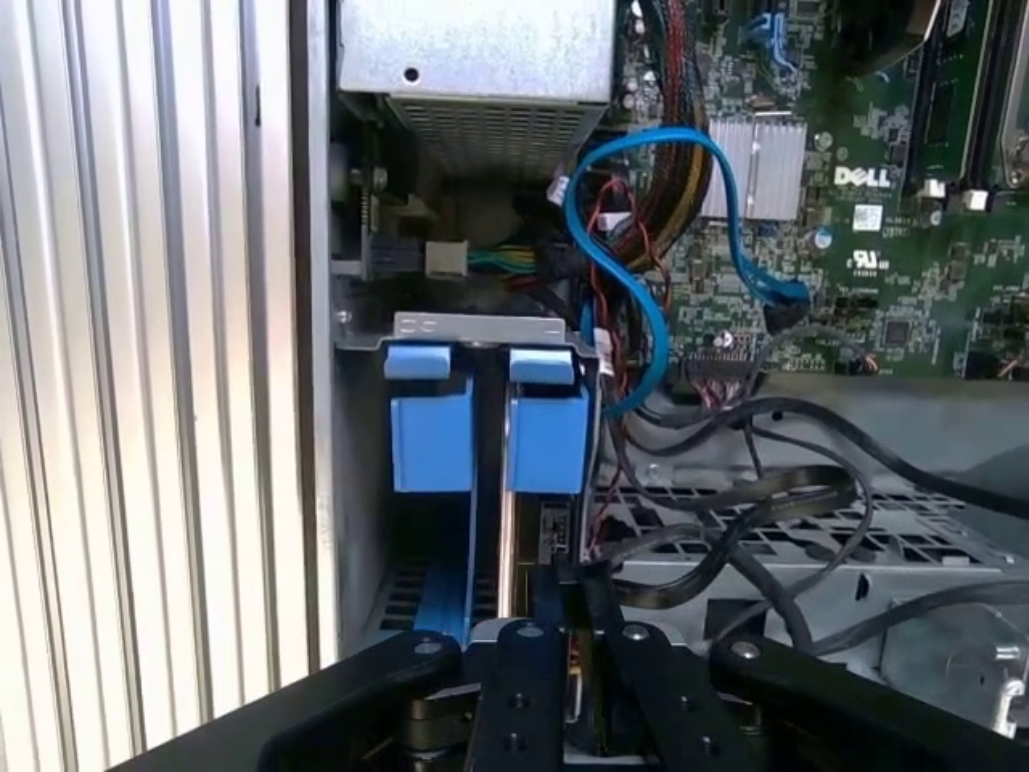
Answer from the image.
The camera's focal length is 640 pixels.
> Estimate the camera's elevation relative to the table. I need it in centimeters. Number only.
31.7
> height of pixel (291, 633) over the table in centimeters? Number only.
0.0
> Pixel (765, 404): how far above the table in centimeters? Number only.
1.5
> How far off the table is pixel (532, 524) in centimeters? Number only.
14.6
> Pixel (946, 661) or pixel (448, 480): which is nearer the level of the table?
pixel (946, 661)
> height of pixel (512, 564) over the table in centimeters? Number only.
14.5
